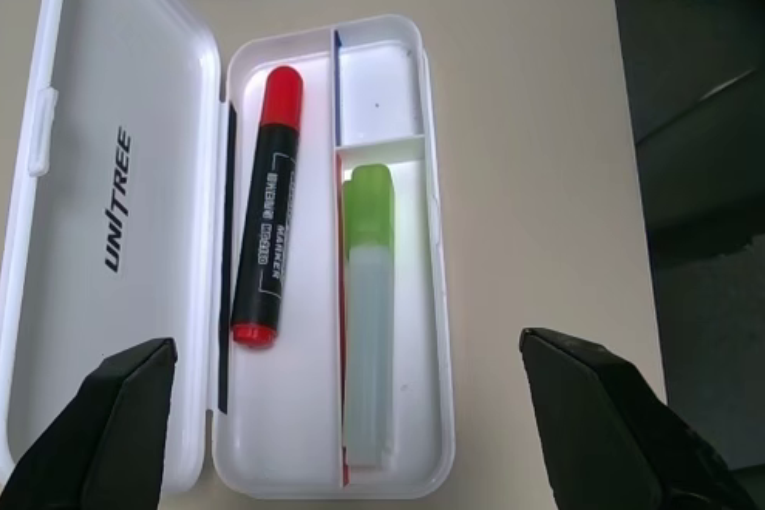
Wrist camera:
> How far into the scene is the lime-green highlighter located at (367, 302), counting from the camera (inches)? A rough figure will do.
8 inches, roughly.
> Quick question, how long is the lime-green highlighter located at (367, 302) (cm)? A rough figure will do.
11 centimetres.
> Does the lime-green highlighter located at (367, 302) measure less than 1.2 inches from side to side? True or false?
True.
